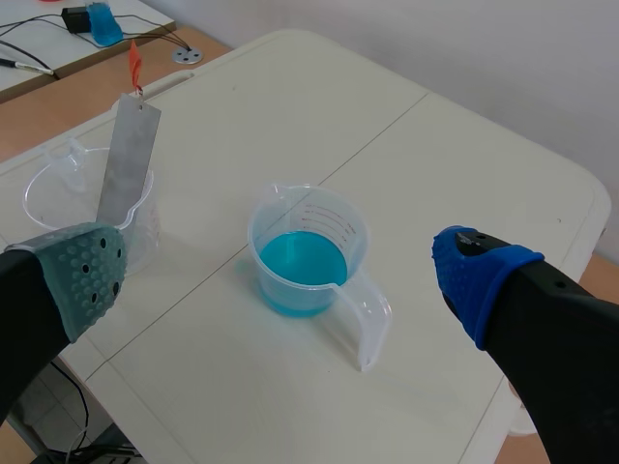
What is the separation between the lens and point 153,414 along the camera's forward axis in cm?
28.0

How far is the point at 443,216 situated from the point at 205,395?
294mm

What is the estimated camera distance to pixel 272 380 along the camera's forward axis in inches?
11.88

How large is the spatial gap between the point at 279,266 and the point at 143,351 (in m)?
0.131

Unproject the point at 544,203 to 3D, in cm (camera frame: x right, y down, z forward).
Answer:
(26.6, -3.0, 43.6)

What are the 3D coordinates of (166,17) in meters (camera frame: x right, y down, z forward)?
(-0.400, -0.571, 1.007)

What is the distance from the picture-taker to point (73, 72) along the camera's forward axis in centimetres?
86.6

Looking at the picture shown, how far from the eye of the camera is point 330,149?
0.461 m

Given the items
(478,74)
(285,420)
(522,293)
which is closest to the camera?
(522,293)

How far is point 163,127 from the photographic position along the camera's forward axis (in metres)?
0.461

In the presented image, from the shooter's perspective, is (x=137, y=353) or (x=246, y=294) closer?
(x=137, y=353)

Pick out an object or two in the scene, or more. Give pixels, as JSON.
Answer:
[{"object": "blue beaker", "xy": [308, 251]}]

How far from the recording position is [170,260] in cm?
35.7

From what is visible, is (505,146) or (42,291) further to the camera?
(505,146)

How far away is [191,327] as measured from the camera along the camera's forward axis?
32.2cm

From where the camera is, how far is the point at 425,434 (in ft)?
0.943

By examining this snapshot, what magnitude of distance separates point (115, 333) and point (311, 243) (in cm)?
18.3

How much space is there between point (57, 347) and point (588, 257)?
46.8 cm
